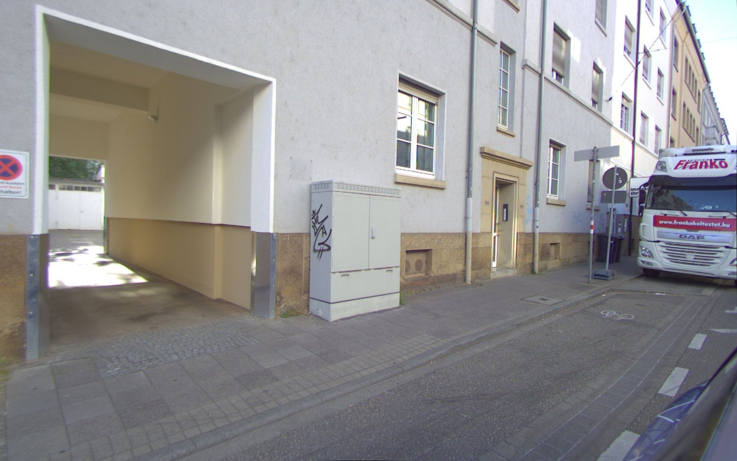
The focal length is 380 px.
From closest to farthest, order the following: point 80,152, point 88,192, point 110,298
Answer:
point 110,298 < point 80,152 < point 88,192

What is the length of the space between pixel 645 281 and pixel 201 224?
435 inches

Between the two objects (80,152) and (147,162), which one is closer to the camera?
(147,162)

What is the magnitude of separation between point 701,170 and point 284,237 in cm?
1124

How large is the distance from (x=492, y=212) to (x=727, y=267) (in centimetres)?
623

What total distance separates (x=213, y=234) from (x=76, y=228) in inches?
931

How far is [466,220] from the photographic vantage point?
27.2 feet

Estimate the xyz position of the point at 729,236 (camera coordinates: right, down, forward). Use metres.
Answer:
(9.18, 0.26, 9.55)

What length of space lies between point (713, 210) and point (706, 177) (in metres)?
0.87

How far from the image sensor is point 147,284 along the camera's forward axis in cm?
715

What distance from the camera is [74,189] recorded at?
2906 centimetres

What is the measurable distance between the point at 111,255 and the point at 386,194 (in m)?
10.4

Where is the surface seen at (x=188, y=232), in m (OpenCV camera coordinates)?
(-3.33, 0.12, 7.25)

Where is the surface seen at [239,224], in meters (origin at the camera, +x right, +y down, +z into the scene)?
(-1.94, -0.02, 5.95)

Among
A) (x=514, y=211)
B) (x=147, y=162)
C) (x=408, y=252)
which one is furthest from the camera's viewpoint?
(x=514, y=211)

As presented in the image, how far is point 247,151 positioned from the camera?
5578mm

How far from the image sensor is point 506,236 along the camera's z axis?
10188mm

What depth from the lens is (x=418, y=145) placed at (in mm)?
8109

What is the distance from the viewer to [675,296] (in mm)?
8081

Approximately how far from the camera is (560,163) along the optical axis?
12428mm

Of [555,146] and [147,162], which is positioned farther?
[555,146]

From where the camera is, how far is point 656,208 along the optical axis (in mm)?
10674

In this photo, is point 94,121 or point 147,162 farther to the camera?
point 94,121
